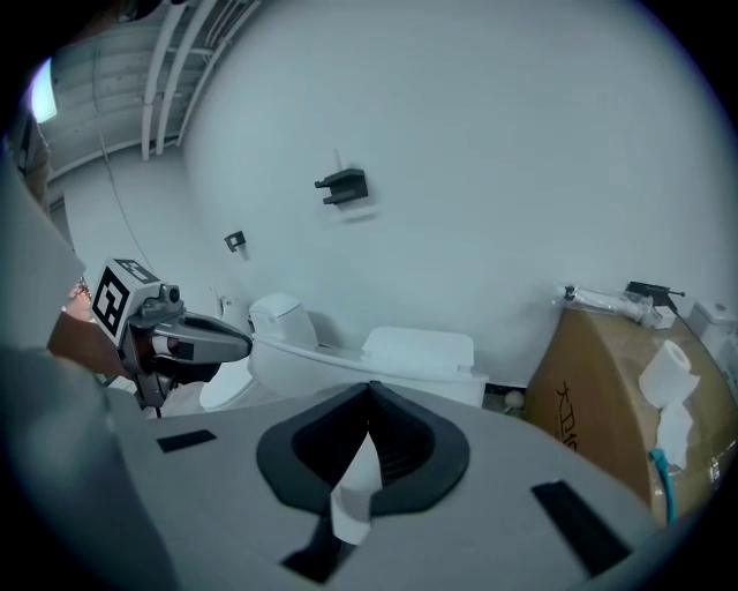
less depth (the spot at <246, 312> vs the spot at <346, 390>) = spot at <346, 390>
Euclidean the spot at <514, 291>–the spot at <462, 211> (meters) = 0.337
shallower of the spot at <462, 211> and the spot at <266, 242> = spot at <462, 211>
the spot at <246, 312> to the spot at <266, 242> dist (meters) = 0.935
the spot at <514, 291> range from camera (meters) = 0.518
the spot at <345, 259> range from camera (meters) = 0.811
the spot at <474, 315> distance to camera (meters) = 0.642
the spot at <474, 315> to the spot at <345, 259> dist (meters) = 0.620
